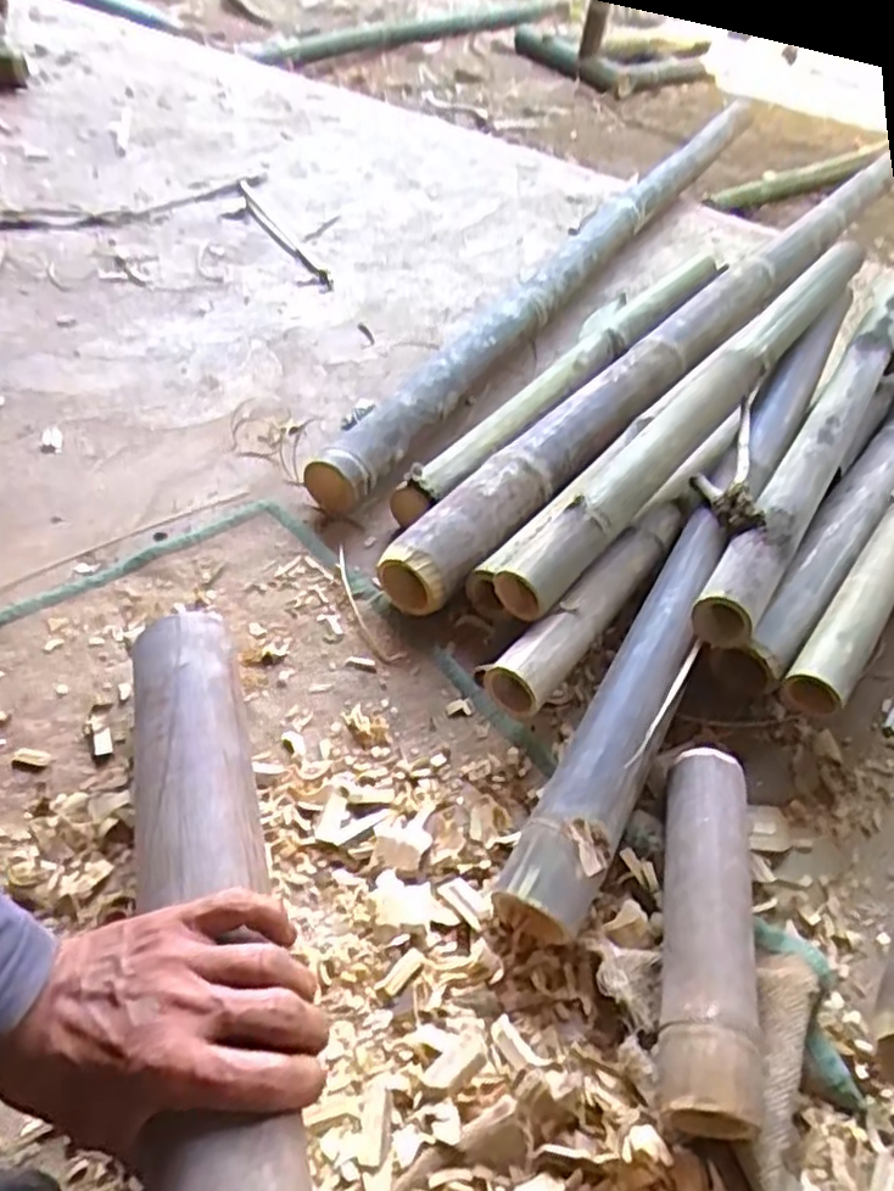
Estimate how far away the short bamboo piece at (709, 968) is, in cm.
50.6
